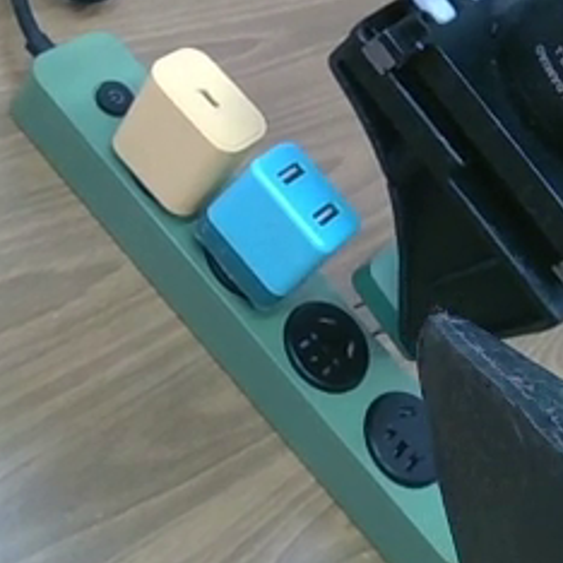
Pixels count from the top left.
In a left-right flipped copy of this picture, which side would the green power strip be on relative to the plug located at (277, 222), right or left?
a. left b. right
b. right
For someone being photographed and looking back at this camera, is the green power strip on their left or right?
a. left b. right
b. right
